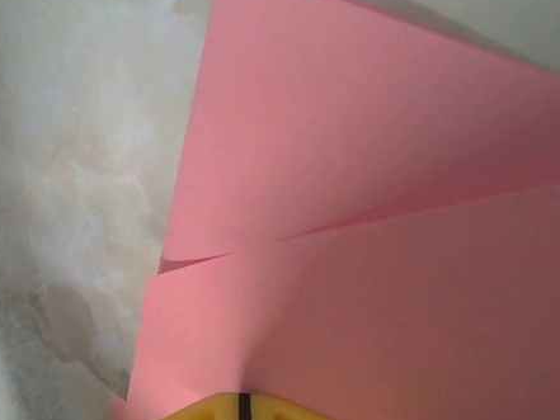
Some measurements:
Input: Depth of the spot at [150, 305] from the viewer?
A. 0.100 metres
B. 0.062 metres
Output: A
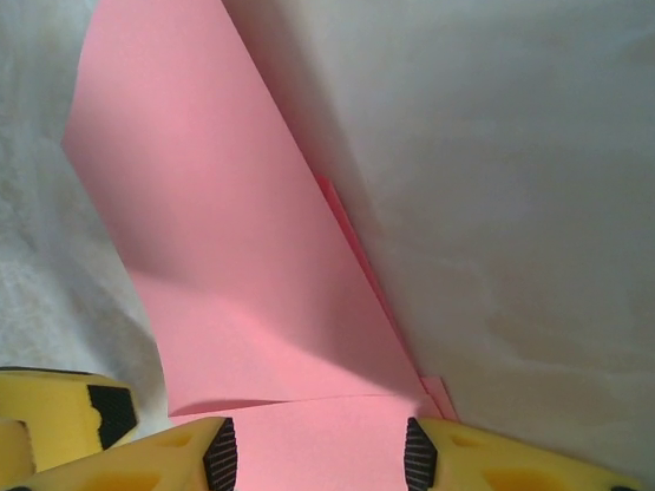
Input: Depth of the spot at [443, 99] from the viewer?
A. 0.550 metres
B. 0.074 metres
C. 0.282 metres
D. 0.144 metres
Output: B
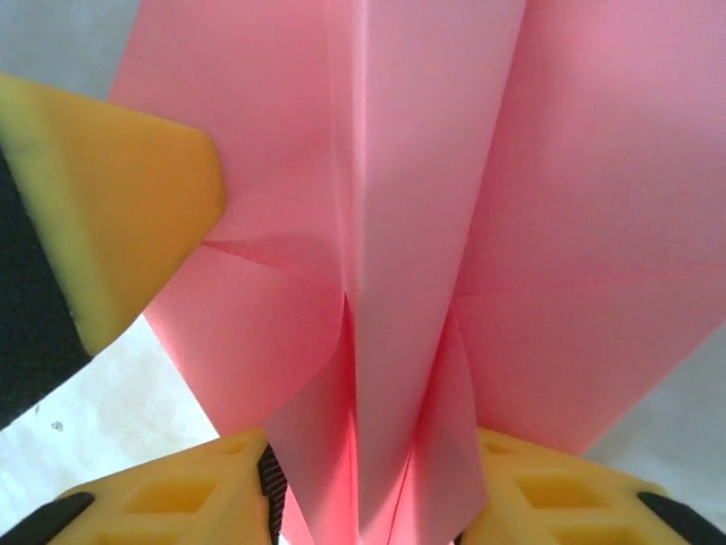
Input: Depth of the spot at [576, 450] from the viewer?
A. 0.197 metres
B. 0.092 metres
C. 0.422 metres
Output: B
